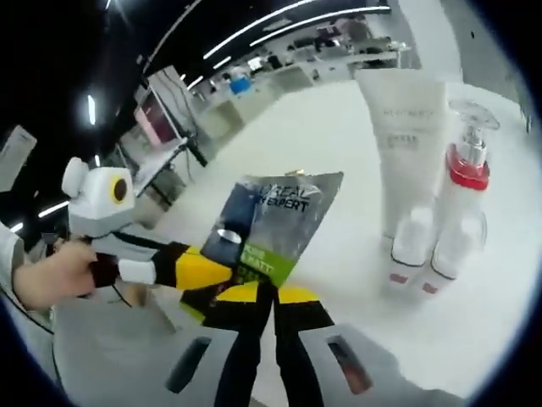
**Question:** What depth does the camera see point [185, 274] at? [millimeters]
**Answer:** 123 mm

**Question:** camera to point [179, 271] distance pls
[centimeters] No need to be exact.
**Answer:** 12 cm

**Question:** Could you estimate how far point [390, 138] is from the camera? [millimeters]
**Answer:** 91 mm

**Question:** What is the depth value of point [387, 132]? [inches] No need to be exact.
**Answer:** 4 in

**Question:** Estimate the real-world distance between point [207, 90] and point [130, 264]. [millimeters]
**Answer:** 5324 mm

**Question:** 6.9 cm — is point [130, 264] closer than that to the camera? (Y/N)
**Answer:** N

